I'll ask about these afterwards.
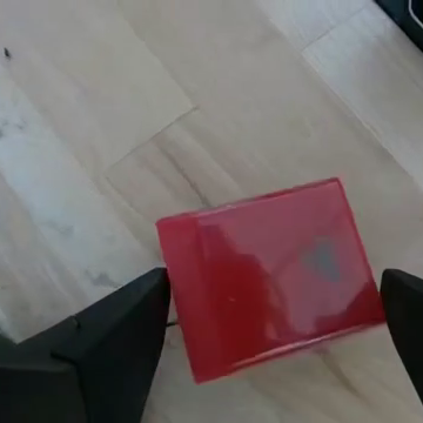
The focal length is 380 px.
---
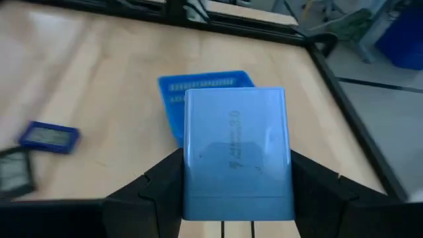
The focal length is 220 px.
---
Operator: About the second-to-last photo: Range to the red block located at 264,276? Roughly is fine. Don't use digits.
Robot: eleven centimetres
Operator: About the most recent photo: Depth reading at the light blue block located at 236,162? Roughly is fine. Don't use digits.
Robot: eight centimetres
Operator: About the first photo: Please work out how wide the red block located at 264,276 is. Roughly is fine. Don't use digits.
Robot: six centimetres
